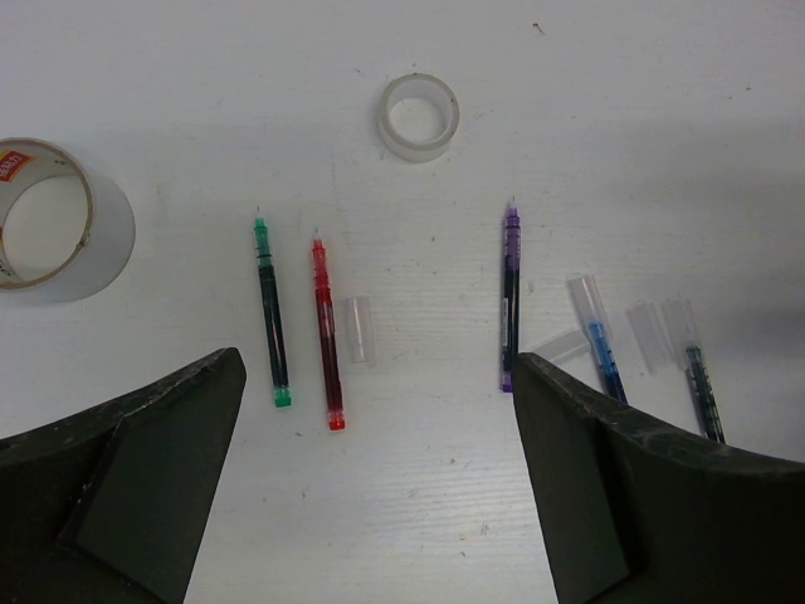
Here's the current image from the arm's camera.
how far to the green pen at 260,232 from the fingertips That's about 18.1 centimeters.
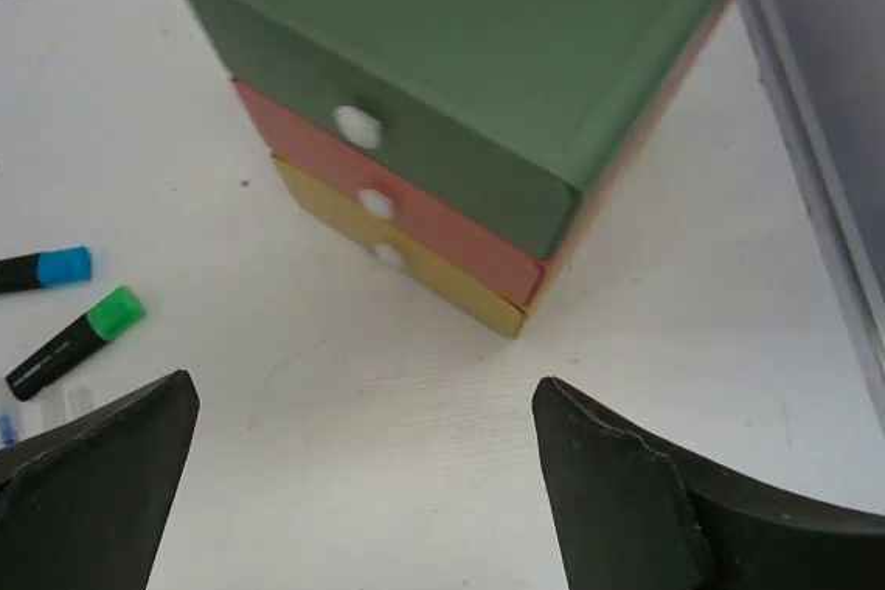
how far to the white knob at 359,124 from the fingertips That's about 13.4 centimeters.
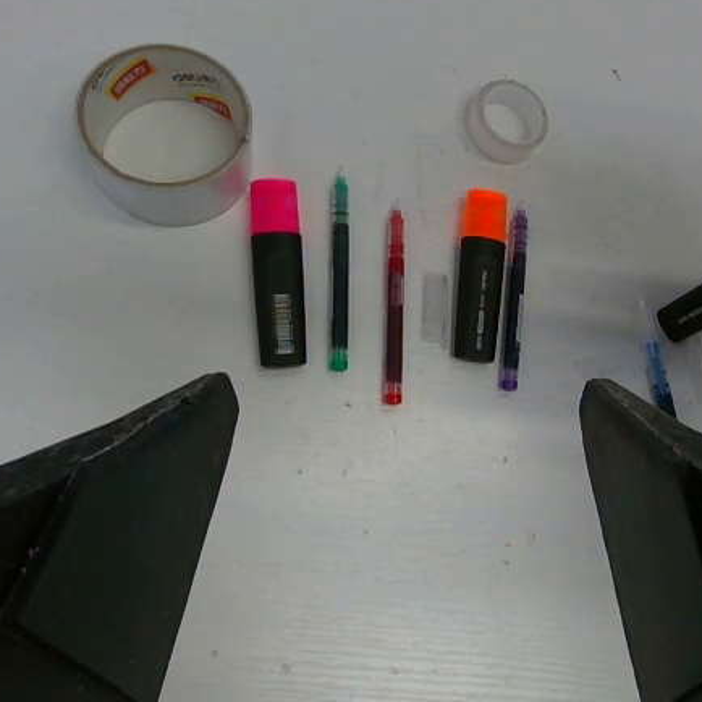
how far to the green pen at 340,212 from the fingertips That's about 23.7 centimeters.
